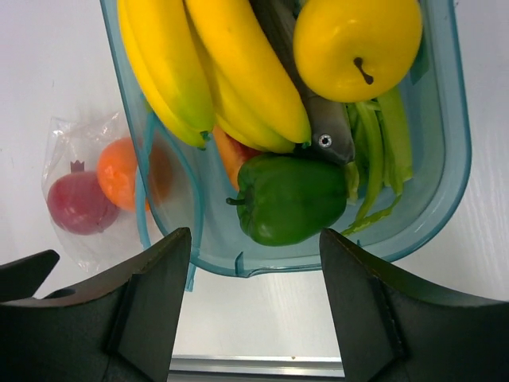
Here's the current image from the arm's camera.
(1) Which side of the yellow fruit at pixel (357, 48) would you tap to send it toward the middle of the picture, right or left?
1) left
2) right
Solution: 2
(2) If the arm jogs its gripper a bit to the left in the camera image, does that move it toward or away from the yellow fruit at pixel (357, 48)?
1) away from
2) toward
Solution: 1
